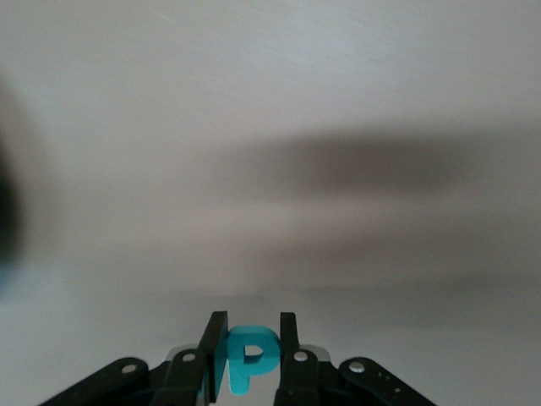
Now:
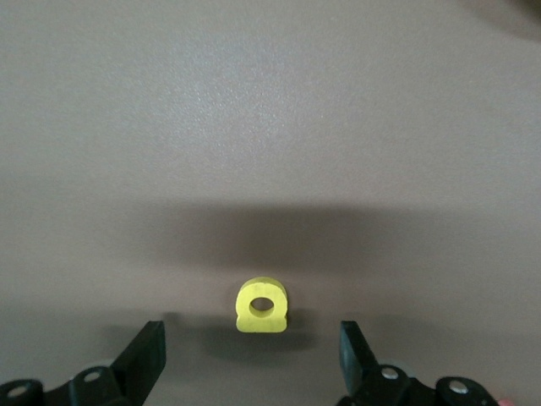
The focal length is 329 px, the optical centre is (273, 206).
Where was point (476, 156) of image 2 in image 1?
out of view
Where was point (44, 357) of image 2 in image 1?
[351, 279]
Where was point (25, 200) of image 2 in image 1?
[315, 125]
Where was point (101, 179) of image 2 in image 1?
[394, 81]
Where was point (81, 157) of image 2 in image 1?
[370, 62]
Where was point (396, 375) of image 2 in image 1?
on the gripper
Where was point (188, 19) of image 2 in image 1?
out of view
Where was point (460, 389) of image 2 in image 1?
on the gripper
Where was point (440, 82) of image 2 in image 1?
out of view
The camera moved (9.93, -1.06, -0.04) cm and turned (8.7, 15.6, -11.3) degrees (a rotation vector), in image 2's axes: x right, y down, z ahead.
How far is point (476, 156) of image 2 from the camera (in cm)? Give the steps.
In image 1: out of view, so can't triangulate
Depth ≈ 15.3 cm
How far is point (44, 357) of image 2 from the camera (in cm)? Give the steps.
In image 1: (351, 279)
Lens distortion: small
Without the rotation = (351, 279) rotated by (-8.7, -15.6, 11.3) degrees = (241, 337)
Disparity in x = 241 − 44 = 197 px
Pixels from centre = 241 − 273 = -32 px
Depth = (focal length × move right − pixels from centre × move ahead) ÷ disparity = (329 × 9.93 − (-32) × (-0.04)) ÷ 197 = (3266.97 − 1.28) ÷ 197 = 3265.69 ÷ 197 = 16.6 cm
